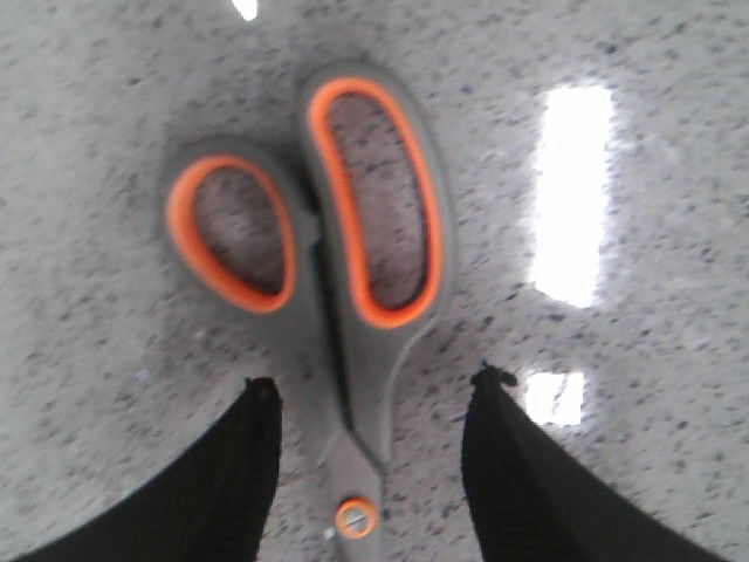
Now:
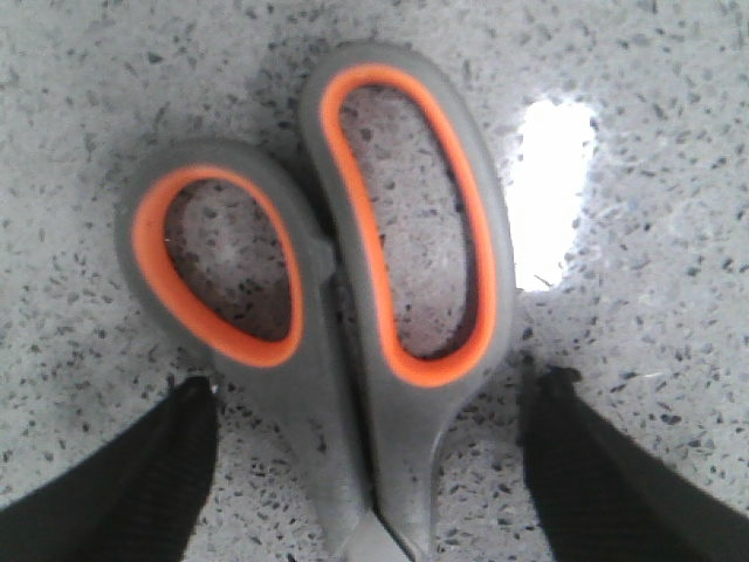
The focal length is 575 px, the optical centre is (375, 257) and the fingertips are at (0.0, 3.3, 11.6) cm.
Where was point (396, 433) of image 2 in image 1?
[364, 365]
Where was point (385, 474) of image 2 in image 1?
[356, 398]
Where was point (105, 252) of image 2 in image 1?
[149, 226]
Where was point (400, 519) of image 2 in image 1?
[366, 433]
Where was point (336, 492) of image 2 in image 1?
[317, 412]
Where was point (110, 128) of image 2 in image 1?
[149, 129]
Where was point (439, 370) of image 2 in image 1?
[397, 315]
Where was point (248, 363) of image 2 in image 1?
[252, 310]
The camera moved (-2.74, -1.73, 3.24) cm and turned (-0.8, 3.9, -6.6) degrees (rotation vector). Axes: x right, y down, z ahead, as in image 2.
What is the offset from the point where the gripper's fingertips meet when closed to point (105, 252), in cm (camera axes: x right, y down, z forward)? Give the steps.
In image 1: (149, 226)
Lens distortion: small
Without the rotation = (149, 226) rotated by (0.8, -3.9, 6.6) degrees = (108, 188)
Parallax in y = 188 − 252 = -64 px
Pixels from centre = 188 − 257 = -69 px
Depth = (focal length × move down − pixels from centre × move ahead) / parallax = (575 × (-1.73) − (-69) × 3.24) / (-64) = (-994.75 − (-223.56)) / (-64) = -771.19 / (-64) = 12.0 cm
Right of the camera = (x − centre x) × depth / focal length = (105 − 375) × 12.0 / 575 = -5.6 cm
Down from the camera = (y − centre y) × depth / focal length = (252 − 257) × 12.0 / 575 = -0.1 cm
Offset = (right, down, depth) − fingertips = (-5.6, -0.1, 12.0) − (0.0, 3.3, 11.6) = (-5.6, -3.4, 0.4) cm
If I closed now, would that point be between the fingertips? no
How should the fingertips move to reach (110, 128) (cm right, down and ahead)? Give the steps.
In image 1: (149, 129)
Lens distortion: small
Without the rotation = (149, 129) rotated by (0.8, -3.9, 6.6) degrees = (119, 88)
Parallax in y = 88 − 128 = -40 px
Pixels from centre = 88 − 257 = -169 px
Depth = (focal length × move down − pixels from centre × move ahead) / parallax = (575 × (-1.73) − (-169) × 3.24) / (-40) = (-994.75 − (-547.56)) / (-40) = -447.19 / (-40) = 11.2 cm
Right of the camera = (x − centre x) × depth / focal length = (110 − 375) × 11.2 / 575 = -5.2 cm
Down from the camera = (y − centre y) × depth / focal length = (128 − 257) × 11.2 / 575 = -2.5 cm
Offset = (right, down, depth) − fingertips = (-5.2, -2.5, 11.2) − (0.0, 3.3, 11.6) = (-5.2, -5.8, -0.4) cm
If I closed now, would that point be between the fingertips? no
